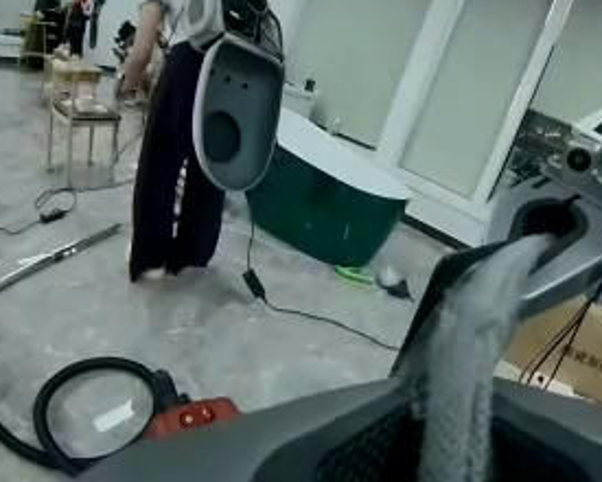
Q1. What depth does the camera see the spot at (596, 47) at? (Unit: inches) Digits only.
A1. 65.5

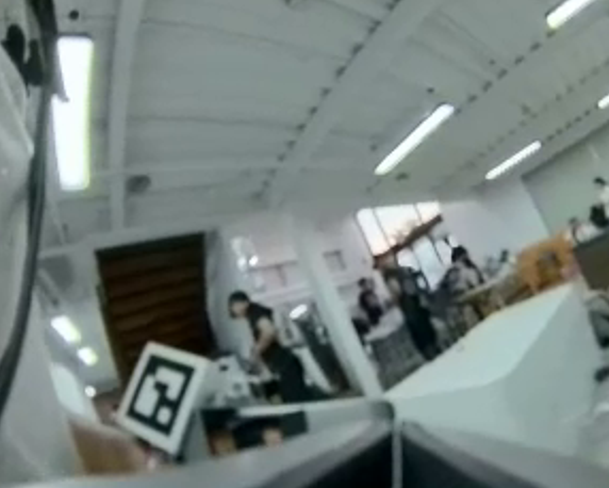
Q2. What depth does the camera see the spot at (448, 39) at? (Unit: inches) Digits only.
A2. 101.8

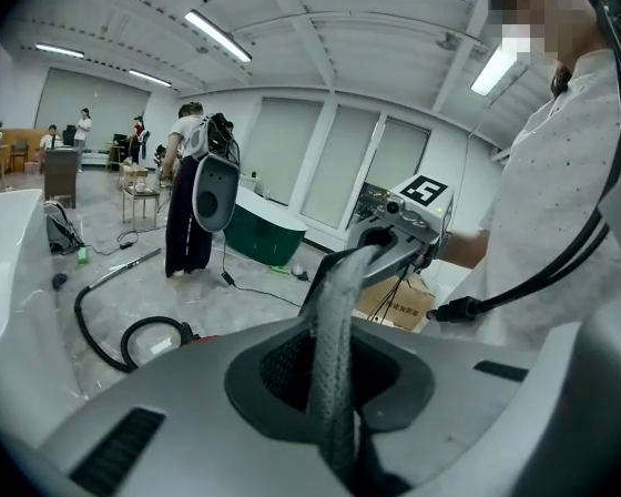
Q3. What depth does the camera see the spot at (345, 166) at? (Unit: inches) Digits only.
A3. 105.7

